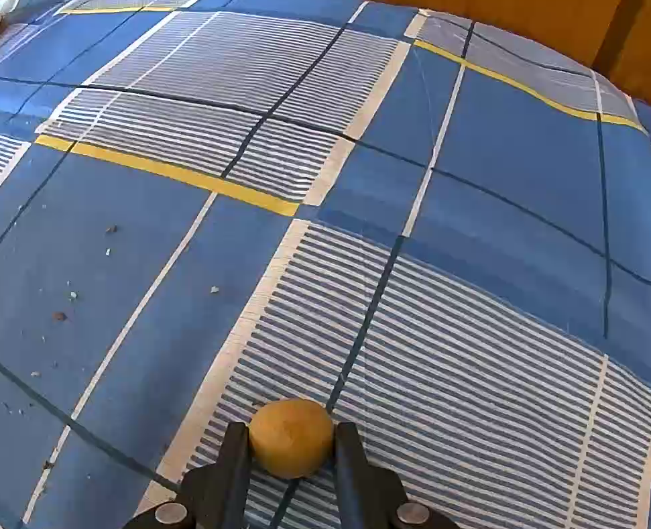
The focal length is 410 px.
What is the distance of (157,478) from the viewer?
0.11 m

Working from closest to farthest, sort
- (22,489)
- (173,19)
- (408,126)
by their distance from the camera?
(22,489)
(408,126)
(173,19)

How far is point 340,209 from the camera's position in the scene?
0.533ft

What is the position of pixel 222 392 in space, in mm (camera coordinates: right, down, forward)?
(-33, 41, 125)

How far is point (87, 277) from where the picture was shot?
0.478 feet

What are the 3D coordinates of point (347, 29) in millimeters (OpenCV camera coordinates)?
(17, -154, 239)

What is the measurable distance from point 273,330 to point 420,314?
0.05 meters

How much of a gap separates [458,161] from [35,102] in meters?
0.26

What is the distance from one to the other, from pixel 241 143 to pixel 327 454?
0.14 m

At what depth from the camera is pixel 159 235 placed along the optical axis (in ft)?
0.51

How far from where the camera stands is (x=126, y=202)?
6.48 inches

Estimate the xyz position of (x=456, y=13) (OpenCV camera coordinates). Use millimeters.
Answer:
(110, -209, 281)

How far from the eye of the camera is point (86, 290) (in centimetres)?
14.3

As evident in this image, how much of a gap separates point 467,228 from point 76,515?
0.591 ft

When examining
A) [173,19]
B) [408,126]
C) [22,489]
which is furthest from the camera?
[173,19]

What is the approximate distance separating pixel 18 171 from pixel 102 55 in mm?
111

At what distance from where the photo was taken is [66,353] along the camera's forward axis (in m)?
0.13

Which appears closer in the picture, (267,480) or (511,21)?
(267,480)

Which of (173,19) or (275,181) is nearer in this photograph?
(275,181)

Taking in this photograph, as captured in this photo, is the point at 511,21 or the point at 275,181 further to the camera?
the point at 511,21

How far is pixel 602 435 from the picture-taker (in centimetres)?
12.2

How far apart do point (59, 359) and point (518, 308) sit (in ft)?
0.57

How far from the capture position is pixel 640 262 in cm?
15.8
